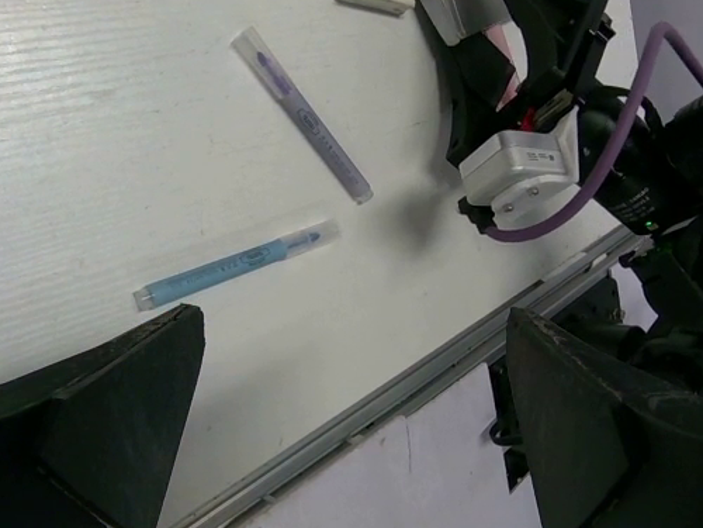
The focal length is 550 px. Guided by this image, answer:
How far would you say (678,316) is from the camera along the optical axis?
1.106ft

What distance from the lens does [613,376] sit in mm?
92

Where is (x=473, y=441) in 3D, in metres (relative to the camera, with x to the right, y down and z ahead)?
(0.094, 0.136, 0.423)

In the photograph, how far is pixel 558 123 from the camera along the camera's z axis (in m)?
0.294

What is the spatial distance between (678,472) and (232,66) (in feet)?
0.922

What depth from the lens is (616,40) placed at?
1.787 feet

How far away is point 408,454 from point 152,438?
0.288m

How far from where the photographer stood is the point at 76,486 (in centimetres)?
8.9

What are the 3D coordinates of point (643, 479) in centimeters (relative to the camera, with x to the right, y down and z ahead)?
(3.9, 2.9, 7.3)

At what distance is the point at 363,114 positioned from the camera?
34.7 cm

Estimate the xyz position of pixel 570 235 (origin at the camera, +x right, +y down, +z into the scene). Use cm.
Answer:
(20.4, -2.6, 50.5)

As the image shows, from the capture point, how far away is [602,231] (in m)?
0.544

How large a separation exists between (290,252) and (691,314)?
0.247 m

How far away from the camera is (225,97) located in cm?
29.0

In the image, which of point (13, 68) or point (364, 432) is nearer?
point (13, 68)

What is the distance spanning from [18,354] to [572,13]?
0.333m

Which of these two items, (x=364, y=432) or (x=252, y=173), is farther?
(x=364, y=432)

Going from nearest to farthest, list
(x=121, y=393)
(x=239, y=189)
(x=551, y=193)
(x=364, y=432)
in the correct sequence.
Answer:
(x=121, y=393) → (x=551, y=193) → (x=239, y=189) → (x=364, y=432)

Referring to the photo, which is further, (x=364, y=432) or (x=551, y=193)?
(x=364, y=432)

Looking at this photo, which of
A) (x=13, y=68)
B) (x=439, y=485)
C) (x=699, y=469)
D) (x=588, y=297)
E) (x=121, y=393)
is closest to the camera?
(x=699, y=469)

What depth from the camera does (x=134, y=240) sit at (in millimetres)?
266

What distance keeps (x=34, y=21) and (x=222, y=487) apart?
24.1 cm

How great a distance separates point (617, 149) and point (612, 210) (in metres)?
0.080
